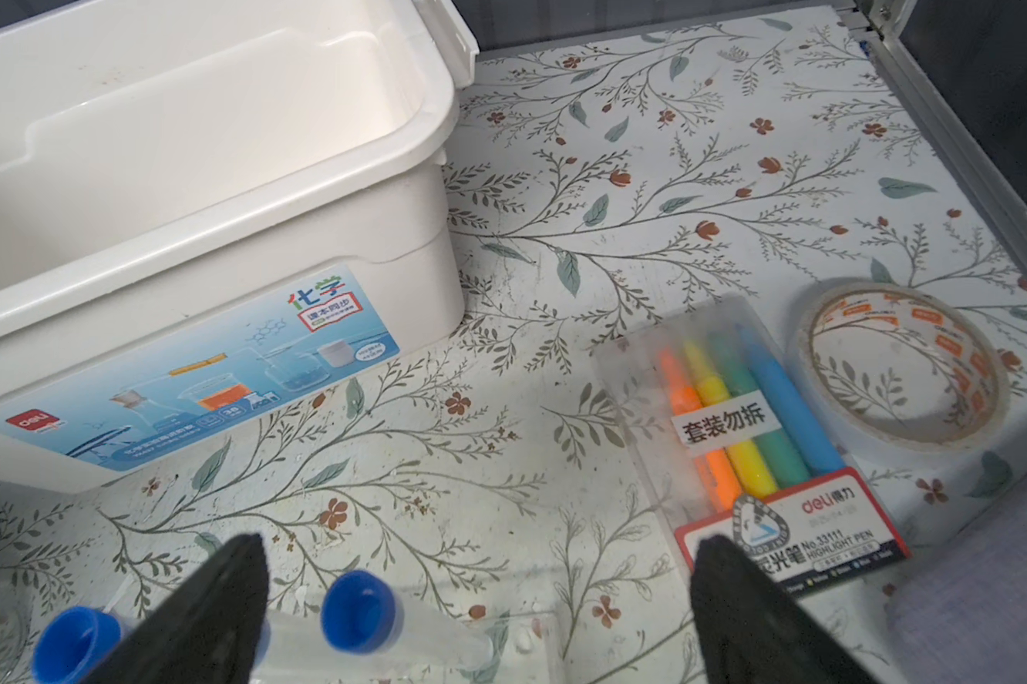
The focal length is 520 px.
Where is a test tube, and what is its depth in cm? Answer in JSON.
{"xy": [377, 621], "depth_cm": 11.9}
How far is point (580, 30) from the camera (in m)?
0.533
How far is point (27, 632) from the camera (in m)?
0.289
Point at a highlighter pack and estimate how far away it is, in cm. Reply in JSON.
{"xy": [747, 474], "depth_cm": 25.5}
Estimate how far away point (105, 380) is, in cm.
24.4
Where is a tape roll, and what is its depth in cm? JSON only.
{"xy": [901, 374], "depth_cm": 28.3}
